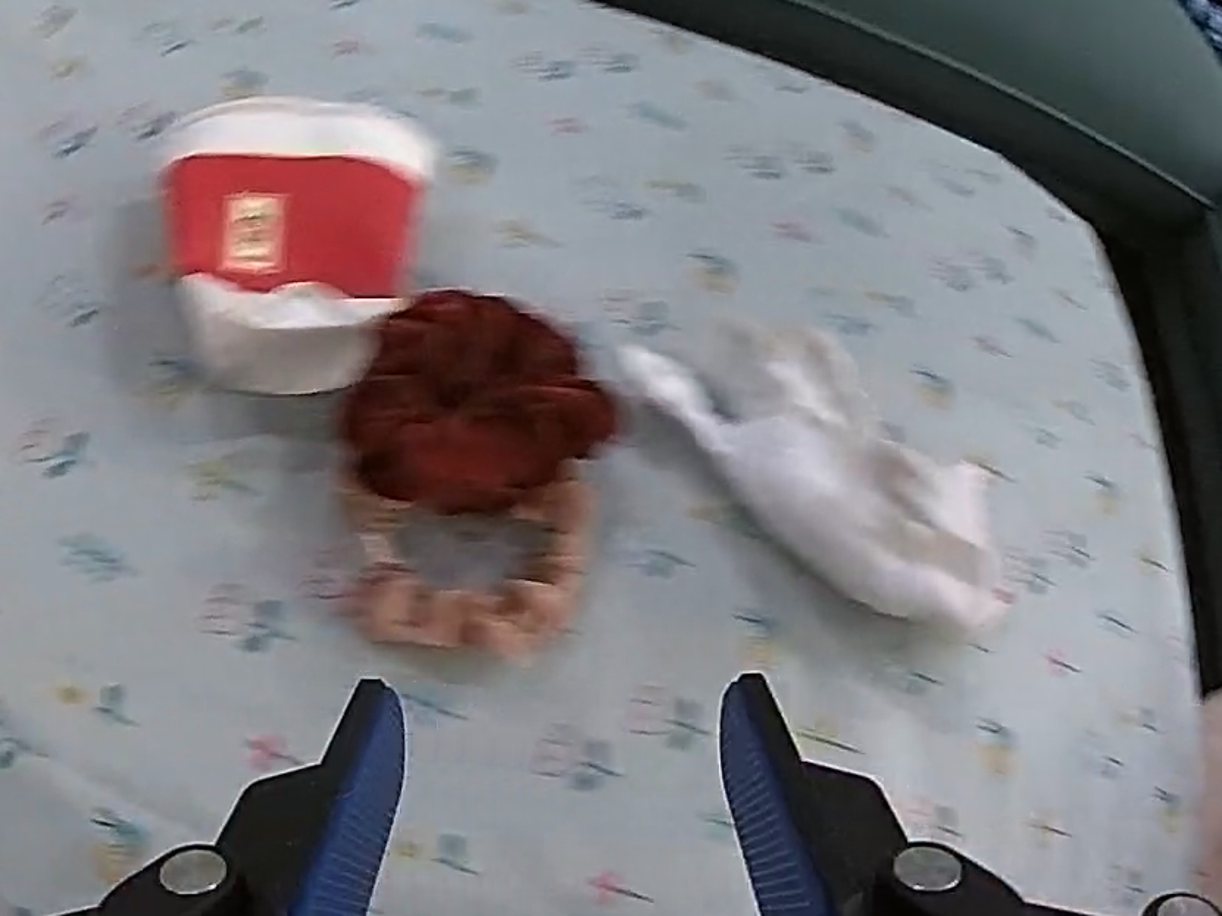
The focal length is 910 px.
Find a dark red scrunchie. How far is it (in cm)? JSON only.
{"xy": [468, 412], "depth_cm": 23.1}
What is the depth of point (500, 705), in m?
0.240
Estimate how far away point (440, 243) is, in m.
0.302
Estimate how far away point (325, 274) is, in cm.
25.4
